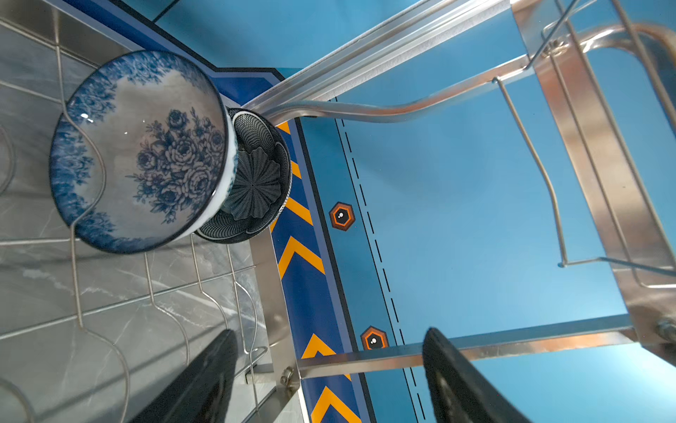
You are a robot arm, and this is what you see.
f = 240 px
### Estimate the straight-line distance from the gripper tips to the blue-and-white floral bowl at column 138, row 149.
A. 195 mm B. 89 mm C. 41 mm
A

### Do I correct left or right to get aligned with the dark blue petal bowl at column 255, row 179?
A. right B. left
B

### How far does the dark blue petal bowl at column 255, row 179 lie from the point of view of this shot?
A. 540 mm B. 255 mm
B

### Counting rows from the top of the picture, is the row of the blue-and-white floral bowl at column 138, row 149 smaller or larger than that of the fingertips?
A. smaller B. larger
A

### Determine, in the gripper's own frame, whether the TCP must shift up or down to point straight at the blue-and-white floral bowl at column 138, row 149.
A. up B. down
A

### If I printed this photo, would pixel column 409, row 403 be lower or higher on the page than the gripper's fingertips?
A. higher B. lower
B

